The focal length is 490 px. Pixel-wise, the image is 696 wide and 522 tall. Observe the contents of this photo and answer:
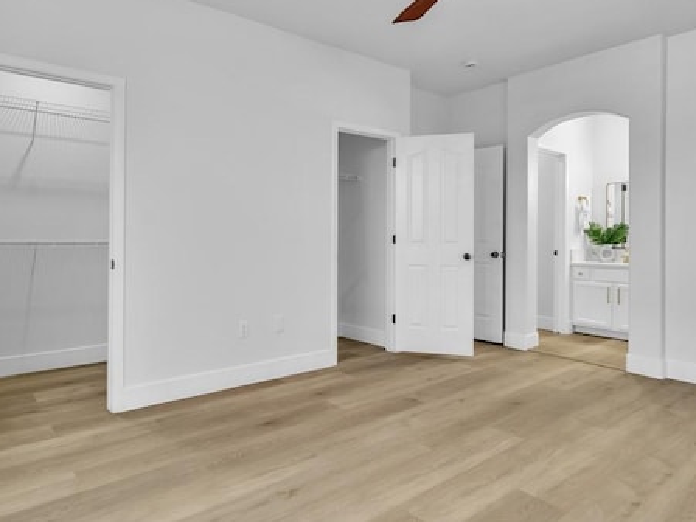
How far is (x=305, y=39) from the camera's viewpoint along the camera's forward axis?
396 cm

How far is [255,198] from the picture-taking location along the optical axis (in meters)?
3.69

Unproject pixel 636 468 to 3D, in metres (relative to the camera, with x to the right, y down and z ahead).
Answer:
(1.39, 1.00, 2.48)

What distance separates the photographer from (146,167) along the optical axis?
3.10 m

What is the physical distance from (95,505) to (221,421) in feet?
3.22

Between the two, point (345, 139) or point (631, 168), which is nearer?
point (631, 168)

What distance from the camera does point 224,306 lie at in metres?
3.54

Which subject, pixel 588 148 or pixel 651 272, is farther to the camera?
pixel 588 148

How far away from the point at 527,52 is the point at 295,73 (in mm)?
2073

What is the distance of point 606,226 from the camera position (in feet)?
20.7

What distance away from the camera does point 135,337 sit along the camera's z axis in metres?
3.09

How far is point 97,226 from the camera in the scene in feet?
13.9

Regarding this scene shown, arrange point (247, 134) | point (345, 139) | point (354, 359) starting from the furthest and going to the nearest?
point (345, 139) → point (354, 359) → point (247, 134)

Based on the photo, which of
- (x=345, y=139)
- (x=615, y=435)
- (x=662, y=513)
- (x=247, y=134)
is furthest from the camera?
(x=345, y=139)

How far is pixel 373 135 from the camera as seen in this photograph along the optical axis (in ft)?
15.0

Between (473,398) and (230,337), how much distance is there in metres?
1.78

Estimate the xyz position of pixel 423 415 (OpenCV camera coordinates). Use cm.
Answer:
(46, 96, 311)

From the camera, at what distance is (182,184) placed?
328cm

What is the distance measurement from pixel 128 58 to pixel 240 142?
3.02ft

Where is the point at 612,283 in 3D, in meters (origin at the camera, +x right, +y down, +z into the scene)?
(2.95, 0.24, 5.63)

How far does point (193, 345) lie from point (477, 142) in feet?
12.5

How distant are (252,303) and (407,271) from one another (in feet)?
5.66

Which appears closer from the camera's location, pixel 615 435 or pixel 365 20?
pixel 615 435
